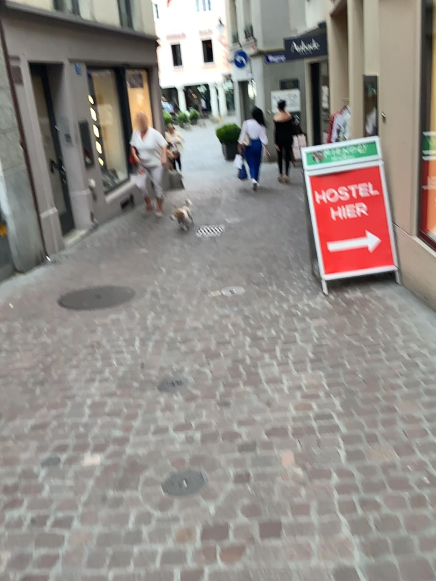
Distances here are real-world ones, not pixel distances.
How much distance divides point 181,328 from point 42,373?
3.43 ft

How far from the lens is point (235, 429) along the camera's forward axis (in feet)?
9.13

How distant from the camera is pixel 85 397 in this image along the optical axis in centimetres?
327

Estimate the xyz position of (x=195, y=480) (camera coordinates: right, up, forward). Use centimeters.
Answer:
(-10, -81, 245)

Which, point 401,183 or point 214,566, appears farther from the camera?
point 401,183

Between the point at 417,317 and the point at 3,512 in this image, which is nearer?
the point at 3,512

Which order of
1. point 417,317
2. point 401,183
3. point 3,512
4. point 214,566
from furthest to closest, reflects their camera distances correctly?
1. point 401,183
2. point 417,317
3. point 3,512
4. point 214,566

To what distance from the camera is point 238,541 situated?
2.07 metres

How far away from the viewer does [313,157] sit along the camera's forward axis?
15.5 feet

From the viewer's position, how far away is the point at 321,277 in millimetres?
4740

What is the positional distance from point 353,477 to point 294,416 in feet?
1.79

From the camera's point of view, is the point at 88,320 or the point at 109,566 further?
the point at 88,320

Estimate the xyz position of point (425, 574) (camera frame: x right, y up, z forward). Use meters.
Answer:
(0.66, -0.90, 1.84)

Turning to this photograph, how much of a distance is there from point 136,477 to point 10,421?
956 mm

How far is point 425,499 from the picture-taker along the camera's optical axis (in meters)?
2.16

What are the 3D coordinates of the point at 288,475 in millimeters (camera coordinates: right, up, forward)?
(296, -769, 2400)

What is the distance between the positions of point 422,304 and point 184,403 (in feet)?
6.50

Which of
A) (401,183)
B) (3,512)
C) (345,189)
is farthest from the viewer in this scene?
(345,189)

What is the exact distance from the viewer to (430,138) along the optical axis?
4.58m

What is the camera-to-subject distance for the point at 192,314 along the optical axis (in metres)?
4.45

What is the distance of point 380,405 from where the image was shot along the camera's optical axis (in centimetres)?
281

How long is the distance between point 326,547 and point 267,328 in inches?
82.9

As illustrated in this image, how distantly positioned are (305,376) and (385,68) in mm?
2433
